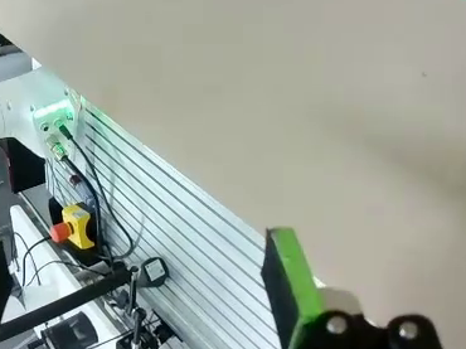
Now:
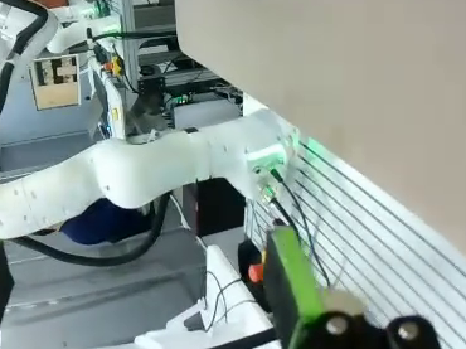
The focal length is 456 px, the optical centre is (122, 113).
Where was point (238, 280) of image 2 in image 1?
[42, 240]
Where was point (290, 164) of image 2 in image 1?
[79, 119]
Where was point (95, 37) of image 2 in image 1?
out of view
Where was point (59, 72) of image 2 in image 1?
out of view
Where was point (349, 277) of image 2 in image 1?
[151, 234]
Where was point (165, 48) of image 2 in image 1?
out of view
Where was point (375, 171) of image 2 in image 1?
[148, 135]
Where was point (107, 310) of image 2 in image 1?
out of view
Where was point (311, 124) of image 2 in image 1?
[82, 82]
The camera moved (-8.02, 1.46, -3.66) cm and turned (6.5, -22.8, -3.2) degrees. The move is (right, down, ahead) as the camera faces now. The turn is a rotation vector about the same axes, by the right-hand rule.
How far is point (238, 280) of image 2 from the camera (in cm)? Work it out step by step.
In image 1: (42, 240)
Lens distortion: too large to triangulate
Depth by eye ≈ 105.5 cm
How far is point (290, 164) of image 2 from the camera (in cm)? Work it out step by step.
In image 1: (79, 119)
Lens distortion: too large to triangulate
Depth by eye ≈ 89.3 cm
